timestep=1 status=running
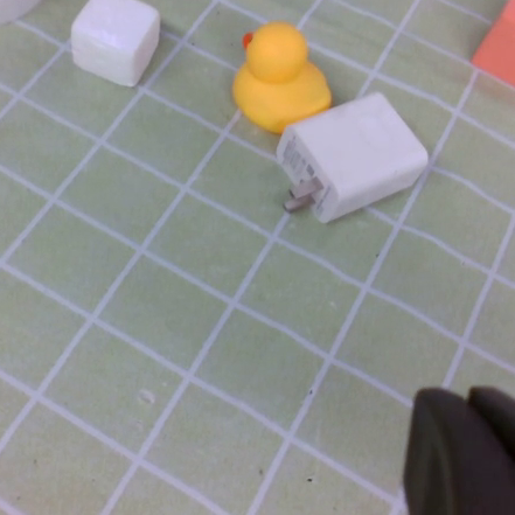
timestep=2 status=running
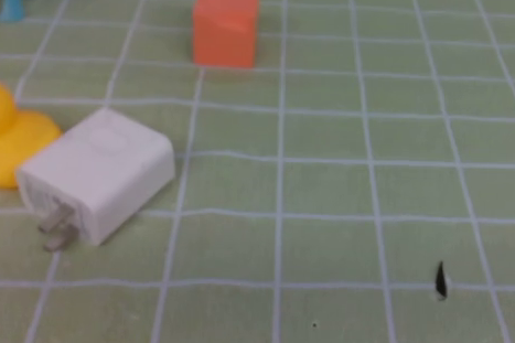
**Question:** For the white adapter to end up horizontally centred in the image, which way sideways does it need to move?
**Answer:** right

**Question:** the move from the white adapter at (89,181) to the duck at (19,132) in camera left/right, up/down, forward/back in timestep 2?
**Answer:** 4.4 cm left, then 2.2 cm up, then 2.6 cm forward

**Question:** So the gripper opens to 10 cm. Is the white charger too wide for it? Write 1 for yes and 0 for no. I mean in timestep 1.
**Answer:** 0

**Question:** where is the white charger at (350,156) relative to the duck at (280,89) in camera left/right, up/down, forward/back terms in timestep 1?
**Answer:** 3.0 cm right, then 3.7 cm down, then 2.2 cm back

